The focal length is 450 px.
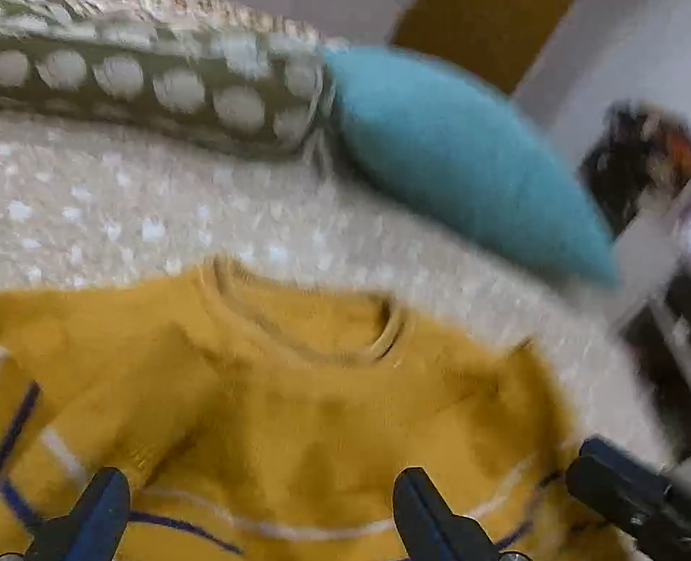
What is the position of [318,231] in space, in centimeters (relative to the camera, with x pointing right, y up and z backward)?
(-2.1, 4.0, -36.8)

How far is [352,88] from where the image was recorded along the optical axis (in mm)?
401

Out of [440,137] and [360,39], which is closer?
[440,137]

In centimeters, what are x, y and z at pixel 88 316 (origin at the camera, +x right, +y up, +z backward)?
(-12.8, -1.5, -19.8)

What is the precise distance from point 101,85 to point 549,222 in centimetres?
46.3

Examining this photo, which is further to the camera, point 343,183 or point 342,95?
point 343,183

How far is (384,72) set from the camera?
1.460ft

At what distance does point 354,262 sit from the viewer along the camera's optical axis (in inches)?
14.10

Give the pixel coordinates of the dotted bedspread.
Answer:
[34, 211]

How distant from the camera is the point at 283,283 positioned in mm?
303

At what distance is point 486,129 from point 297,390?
0.35 metres

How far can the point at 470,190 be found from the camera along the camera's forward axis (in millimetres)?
422

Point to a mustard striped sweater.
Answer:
(288, 522)

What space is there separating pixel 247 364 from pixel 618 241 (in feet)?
5.86

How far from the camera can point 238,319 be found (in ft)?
0.80

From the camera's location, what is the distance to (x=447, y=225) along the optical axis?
1.500 ft

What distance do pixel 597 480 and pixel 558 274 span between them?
34.4 cm

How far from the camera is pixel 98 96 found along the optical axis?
0.31 meters

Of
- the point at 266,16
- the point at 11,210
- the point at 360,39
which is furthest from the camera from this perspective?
the point at 360,39
